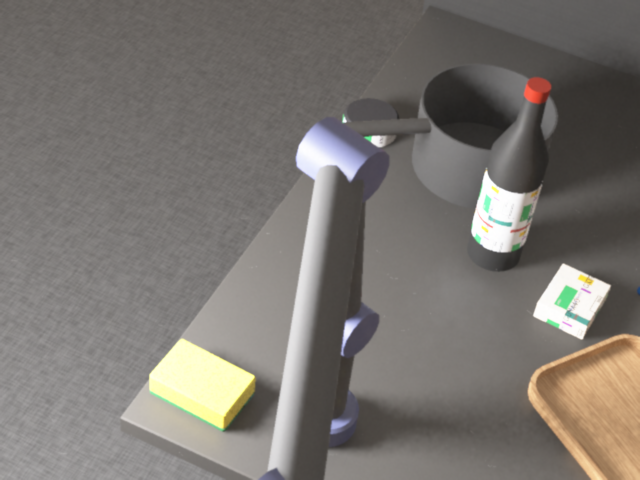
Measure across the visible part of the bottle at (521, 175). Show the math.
Actual size ≈ 7.4 cm
Edges: (487, 167), (542, 181)
Apparent size = √((542 - 487)² + (181 - 167)²) = 57 px
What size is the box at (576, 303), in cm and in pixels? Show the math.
Actual size ≈ 7.3 cm
Edges: (547, 288), (596, 313)
Apparent size = √((596 - 547)² + (313 - 288)²) = 55 px
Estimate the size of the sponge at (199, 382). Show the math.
Actual size ≈ 11.5 cm
Edges: (161, 362), (243, 406)
Apparent size = √((243 - 161)² + (406 - 362)²) = 93 px
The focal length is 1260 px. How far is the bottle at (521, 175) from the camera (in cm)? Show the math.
Depth = focal length · actual size / apparent size = 1260 · 7.4 / 57 = 163.6 cm
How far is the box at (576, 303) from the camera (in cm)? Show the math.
Depth = focal length · actual size / apparent size = 1260 · 7.3 / 55 = 167.2 cm
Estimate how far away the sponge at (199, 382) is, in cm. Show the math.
Depth = focal length · actual size / apparent size = 1260 · 11.5 / 93 = 155.8 cm
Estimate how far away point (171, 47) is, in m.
3.248
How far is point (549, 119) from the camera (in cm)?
185.7
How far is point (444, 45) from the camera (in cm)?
211.3
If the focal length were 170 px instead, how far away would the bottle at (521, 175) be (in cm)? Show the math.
Depth = focal length · actual size / apparent size = 170 · 7.4 / 57 = 22.1 cm
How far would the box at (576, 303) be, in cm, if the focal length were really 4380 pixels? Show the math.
Depth = focal length · actual size / apparent size = 4380 · 7.3 / 55 = 581.3 cm
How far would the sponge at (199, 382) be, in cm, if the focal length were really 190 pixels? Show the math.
Depth = focal length · actual size / apparent size = 190 · 11.5 / 93 = 23.5 cm
